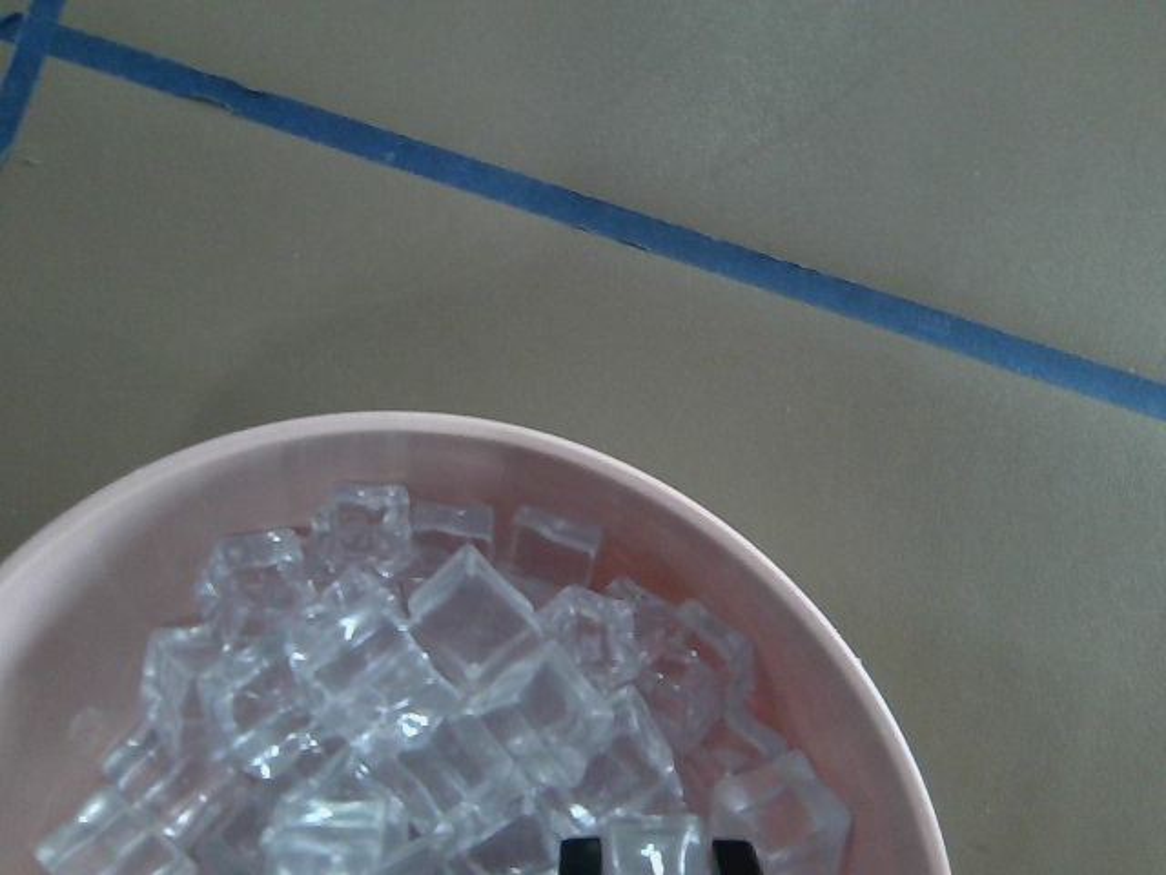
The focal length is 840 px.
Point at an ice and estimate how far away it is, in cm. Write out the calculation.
Position in the image: (775, 806)
Edges: (711, 813), (848, 813)
Apparent size = 848 − 711 = 137 px
Actual size ≈ 2.9 cm
Depth = focal length × actual size / apparent size = 840 × 2.9 / 137 = 17.8 cm
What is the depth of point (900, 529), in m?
0.248
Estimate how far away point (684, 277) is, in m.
0.251
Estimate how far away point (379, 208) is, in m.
0.252
